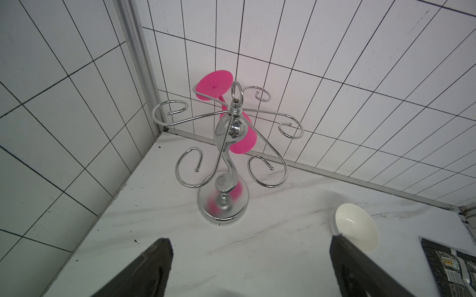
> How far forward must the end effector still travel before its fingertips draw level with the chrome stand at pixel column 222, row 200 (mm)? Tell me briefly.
About 288 mm along the axis.
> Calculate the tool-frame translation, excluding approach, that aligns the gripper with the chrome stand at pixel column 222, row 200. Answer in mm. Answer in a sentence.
Shift 61 mm left and 239 mm down.
